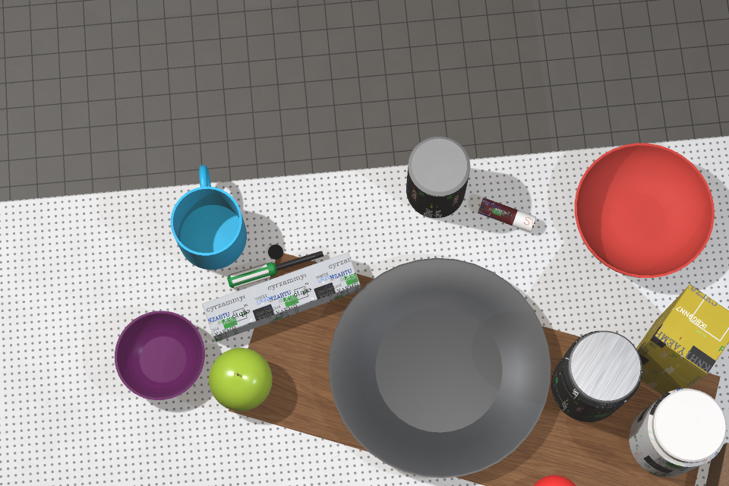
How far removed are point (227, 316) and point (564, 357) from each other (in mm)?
407

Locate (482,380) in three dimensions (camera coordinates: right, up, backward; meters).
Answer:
(0.143, -0.167, -1.829)

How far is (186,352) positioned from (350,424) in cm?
22.1

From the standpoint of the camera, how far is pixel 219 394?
5.821 feet

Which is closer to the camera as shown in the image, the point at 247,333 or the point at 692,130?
the point at 247,333

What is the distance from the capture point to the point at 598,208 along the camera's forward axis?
1878 millimetres

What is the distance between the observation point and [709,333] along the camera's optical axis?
5.372 feet

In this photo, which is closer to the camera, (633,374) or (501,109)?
(633,374)

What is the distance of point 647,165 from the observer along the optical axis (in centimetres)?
188.0

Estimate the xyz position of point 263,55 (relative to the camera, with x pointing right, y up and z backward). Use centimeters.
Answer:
(-18.9, 35.1, -281.2)

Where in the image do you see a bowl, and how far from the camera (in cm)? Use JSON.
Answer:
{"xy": [159, 355], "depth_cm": 183.9}

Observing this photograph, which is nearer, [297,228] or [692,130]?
[297,228]

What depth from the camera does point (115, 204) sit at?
1.890m

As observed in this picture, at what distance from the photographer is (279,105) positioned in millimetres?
2788

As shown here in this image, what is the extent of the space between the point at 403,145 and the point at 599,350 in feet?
3.726

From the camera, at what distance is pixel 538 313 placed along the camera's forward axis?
6.081ft

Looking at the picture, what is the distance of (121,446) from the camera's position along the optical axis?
1.816 m

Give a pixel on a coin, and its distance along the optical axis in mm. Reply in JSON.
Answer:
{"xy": [276, 251], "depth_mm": 1871}

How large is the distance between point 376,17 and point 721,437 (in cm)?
138.0
